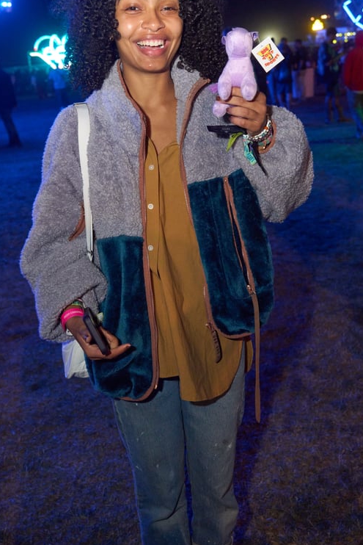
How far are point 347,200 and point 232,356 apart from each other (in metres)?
5.85

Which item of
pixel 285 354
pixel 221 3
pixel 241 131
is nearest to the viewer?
pixel 241 131

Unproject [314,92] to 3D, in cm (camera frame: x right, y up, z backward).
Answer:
(487, 654, -2154)

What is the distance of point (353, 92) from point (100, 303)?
33.8ft

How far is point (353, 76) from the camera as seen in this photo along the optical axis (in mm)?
10721

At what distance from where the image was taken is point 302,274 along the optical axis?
17.0ft

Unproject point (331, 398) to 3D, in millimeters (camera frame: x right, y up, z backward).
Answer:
(837, -699, -3354)

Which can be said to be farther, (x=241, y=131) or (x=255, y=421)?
(x=255, y=421)

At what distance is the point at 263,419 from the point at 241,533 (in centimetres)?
82

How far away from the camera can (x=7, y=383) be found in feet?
12.5

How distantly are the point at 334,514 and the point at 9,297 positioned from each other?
11.6ft

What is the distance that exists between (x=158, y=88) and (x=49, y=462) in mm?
2057

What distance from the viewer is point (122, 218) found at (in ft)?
5.47

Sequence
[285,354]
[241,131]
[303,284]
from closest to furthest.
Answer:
[241,131] → [285,354] → [303,284]

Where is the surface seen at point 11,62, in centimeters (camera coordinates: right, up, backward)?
(-1455, 1797, -5066)

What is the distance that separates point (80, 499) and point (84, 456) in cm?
31

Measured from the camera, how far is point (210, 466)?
1.89 m

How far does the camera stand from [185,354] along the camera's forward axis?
1.75 metres

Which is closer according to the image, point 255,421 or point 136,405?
point 136,405

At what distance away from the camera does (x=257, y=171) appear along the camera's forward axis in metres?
1.66

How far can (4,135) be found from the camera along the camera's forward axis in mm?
17830

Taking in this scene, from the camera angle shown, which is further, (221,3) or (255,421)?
(255,421)

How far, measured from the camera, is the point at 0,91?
13988 millimetres
